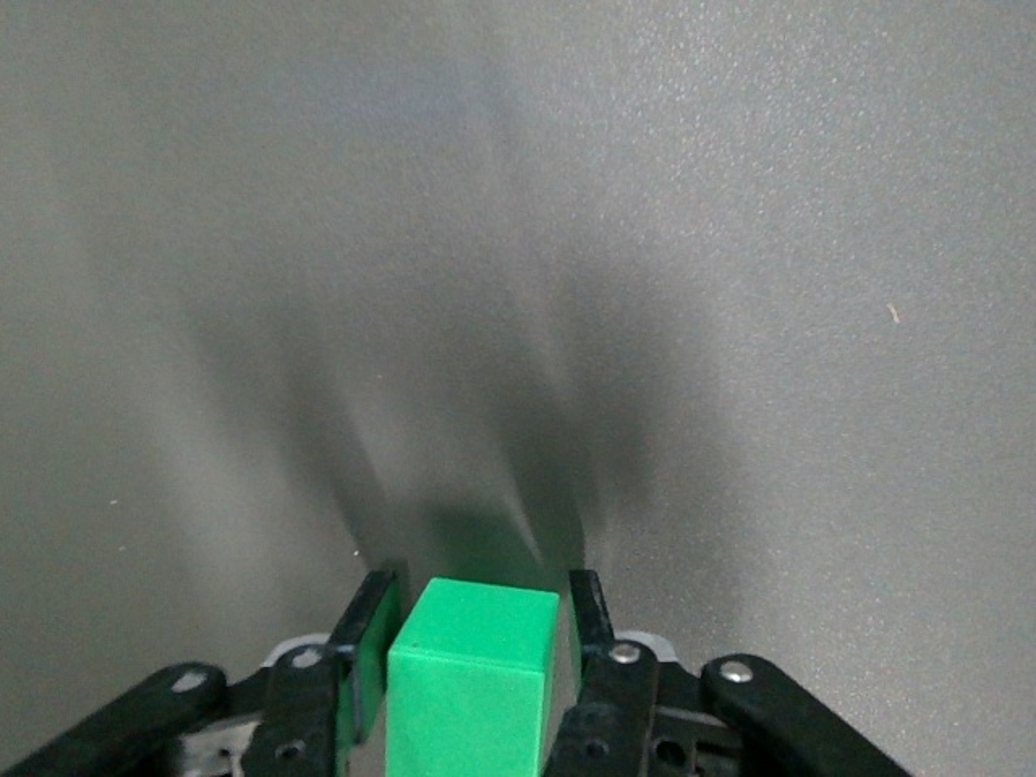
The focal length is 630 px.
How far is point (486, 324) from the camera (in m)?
0.152
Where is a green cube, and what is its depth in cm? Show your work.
Location: (473, 651)
Opposite edges: (389, 675), (548, 688)
Size in the image = sqrt((548 - 389)^2 + (688 - 675)^2) = 160 px
Physical size: about 3.4 cm
Depth = focal length * physical size / size in the image = 630 * 3.4 / 160 = 13.4 cm
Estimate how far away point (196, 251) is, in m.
0.158
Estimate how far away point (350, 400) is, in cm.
16.0
